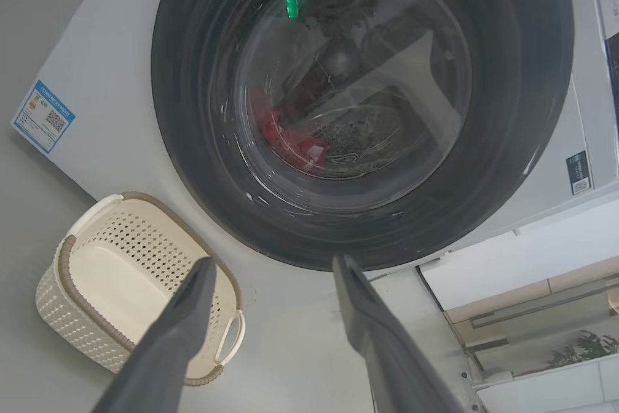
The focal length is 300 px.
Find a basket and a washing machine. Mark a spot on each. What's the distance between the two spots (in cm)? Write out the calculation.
Basket: pixel (130, 249), depth ≈ 54.1 cm
Washing machine: pixel (461, 141), depth ≈ 37.0 cm
Difference in the image plane ≈ 51.4 cm
Depth difference = 54.1 − 37.0 = 17.1 cm
Straight-line distance = √(difference in the image plane² + depth difference²) = √(51.4² + 17.1²) = 54.2 cm
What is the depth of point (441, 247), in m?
0.414
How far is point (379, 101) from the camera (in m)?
0.414
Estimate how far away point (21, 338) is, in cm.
38.3
